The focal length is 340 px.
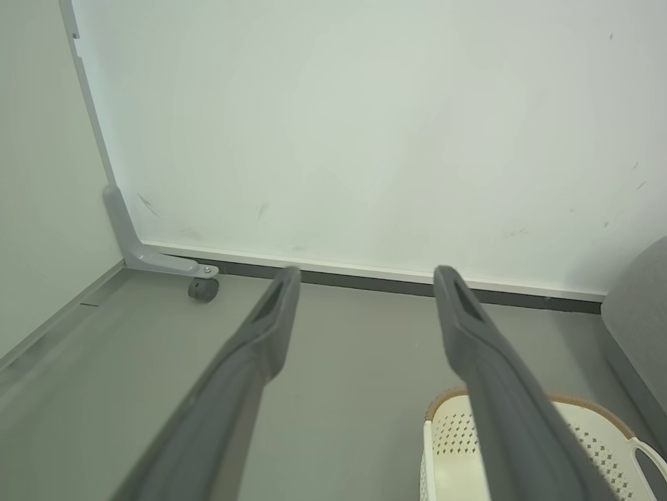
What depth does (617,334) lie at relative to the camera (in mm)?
588

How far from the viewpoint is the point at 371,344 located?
2.326ft

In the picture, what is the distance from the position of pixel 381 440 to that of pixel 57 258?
641 millimetres

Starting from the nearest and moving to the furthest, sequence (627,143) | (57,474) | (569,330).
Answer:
1. (57,474)
2. (627,143)
3. (569,330)

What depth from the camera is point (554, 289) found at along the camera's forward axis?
30.61 inches

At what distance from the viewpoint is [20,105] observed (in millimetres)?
507

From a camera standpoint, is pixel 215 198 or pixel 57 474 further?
pixel 215 198

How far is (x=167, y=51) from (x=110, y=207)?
31.4 centimetres

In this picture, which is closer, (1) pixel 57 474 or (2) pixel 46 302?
(1) pixel 57 474

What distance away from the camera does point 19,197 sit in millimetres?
531

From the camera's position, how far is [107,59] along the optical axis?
2.043ft

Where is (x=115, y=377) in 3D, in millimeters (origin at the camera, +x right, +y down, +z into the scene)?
(-387, 227, 614)

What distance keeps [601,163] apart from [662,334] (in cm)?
33.9

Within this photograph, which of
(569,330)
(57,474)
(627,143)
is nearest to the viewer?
(57,474)

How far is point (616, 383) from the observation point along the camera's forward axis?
0.622m

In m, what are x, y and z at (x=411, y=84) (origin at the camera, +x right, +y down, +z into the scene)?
(0.139, -0.293, 0.593)

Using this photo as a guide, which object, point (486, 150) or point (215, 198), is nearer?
point (486, 150)

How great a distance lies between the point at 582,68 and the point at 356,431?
734mm

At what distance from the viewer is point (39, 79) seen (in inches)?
20.71

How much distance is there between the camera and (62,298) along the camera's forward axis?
2.082 ft

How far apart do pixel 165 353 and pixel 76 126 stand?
429mm

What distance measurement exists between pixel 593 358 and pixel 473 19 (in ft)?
2.380

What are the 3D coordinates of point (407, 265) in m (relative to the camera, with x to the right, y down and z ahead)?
(0.181, 0.036, 0.803)
